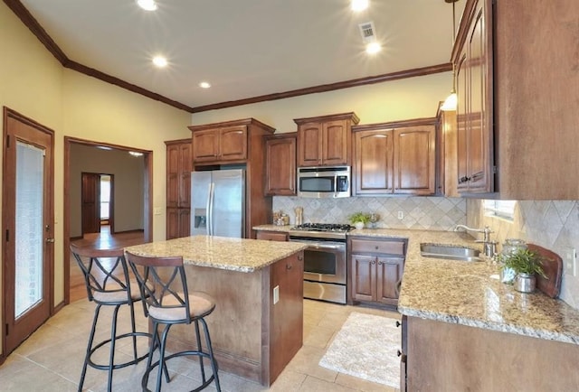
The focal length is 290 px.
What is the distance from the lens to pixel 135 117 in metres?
4.61

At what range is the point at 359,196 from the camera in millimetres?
4051

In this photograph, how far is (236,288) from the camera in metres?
2.25

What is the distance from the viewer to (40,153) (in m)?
3.18

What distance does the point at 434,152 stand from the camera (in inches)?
141

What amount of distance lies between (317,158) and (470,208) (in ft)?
6.63

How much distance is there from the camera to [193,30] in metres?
3.00

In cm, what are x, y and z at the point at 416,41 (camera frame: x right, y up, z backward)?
(141, 172, -321)

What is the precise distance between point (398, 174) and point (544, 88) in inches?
110

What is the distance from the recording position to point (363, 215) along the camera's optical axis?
4121 mm

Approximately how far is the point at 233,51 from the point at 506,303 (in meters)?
3.51

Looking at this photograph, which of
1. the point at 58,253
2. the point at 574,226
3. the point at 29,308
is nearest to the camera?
the point at 574,226

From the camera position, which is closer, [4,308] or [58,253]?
[4,308]

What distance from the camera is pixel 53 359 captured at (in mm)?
2506

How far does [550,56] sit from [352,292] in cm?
316

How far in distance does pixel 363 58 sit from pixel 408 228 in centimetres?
232

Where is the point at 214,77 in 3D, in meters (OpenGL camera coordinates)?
(-1.08, 1.73, -4.19)

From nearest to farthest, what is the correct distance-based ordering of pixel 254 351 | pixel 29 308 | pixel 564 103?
pixel 564 103 → pixel 254 351 → pixel 29 308

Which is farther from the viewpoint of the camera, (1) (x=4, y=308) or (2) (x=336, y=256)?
(2) (x=336, y=256)

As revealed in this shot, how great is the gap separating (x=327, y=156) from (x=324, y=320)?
2.13 m

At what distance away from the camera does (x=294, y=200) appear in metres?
4.71

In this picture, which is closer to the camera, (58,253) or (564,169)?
(564,169)

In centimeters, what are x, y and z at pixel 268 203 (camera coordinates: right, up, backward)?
(-35, -13, -476)
